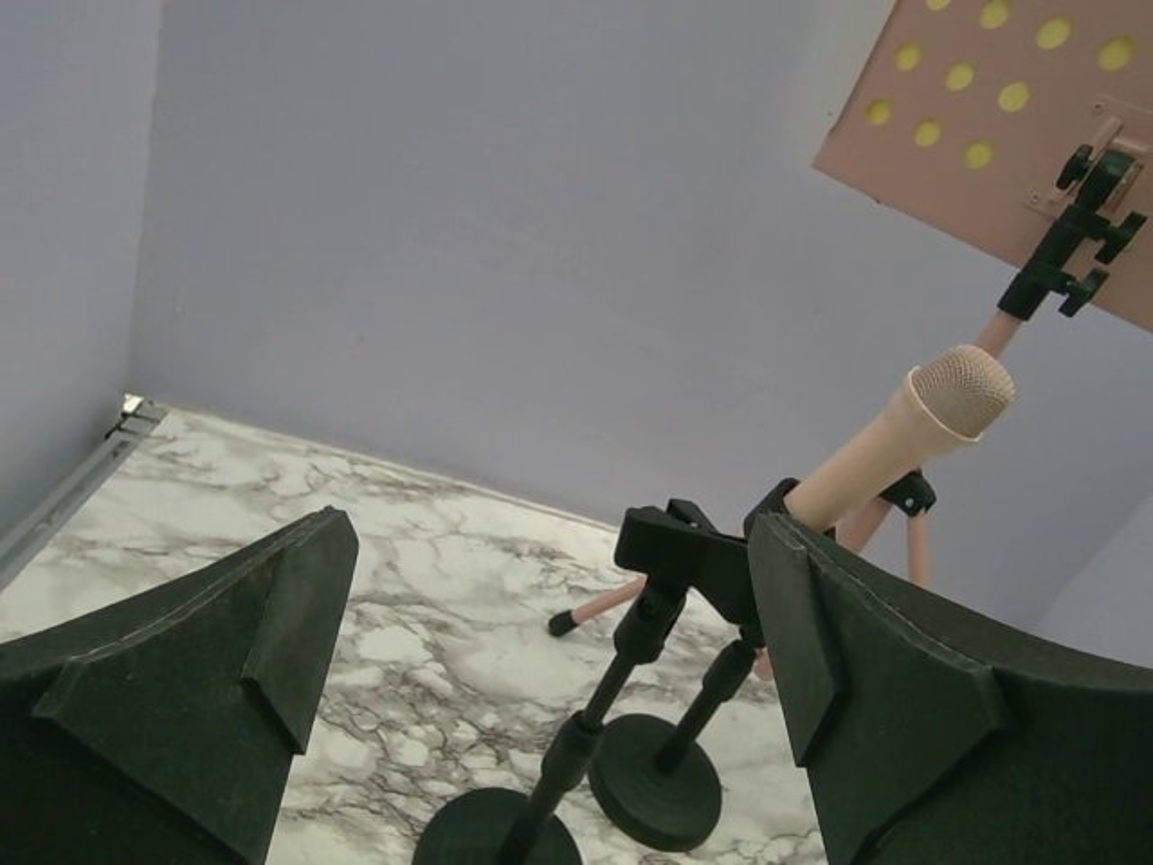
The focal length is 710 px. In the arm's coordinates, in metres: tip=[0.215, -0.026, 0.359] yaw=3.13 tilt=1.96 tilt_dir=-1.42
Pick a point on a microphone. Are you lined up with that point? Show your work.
Microphone: pixel (950, 397)
Spot straight below the gripper: below the picture
Offset right in the picture ≈ 0.198 m
Offset up in the picture ≈ 0.201 m
Picture right, in the arm's axes = (cos(yaw), sin(yaw)) = (cos(3.13), sin(3.13)) = (-1.000, 0.012)
Picture up, in the arm's axes = (-sin(yaw), cos(yaw)) = (-0.012, -1.000)
Move = offset right · picture right + offset up · picture up = 0.198 · (-1.000, 0.012) + 0.201 · (-0.012, -1.000) = (-0.200, -0.199) m
New position = tip + move = (0.215, -0.026) + (-0.200, -0.199) = (0.015, -0.225) m
Length of the move = √((-0.200)² + (-0.199)²) = 0.282 m
Lined up (within 0.02 m)? 0.282 ≥ 0.02, so no
